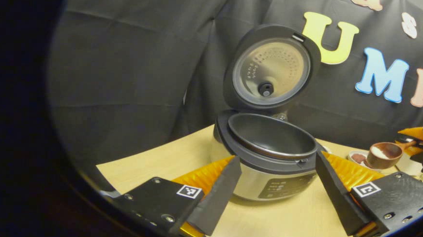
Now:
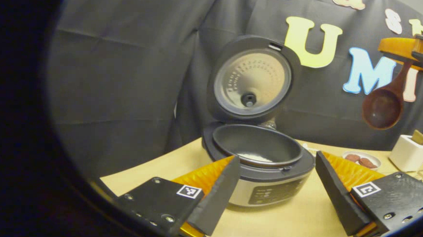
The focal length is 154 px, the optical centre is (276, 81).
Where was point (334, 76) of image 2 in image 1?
[348, 74]
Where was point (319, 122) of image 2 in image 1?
[328, 119]
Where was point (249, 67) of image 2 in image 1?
[270, 56]
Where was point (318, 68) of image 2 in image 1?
[333, 65]
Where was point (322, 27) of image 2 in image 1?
[339, 25]
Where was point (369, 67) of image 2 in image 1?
[382, 69]
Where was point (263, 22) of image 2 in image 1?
[281, 16]
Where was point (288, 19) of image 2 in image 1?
[306, 14]
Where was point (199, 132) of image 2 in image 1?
[209, 121]
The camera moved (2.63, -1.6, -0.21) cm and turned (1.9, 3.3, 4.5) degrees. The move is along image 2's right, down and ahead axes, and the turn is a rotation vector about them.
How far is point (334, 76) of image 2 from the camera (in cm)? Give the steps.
Same point in image 1: (348, 74)
Lens distortion: too large to triangulate
Depth: about 90.0 cm
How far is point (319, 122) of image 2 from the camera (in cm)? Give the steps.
Same point in image 1: (328, 119)
Lens distortion: too large to triangulate
Depth: about 89.0 cm
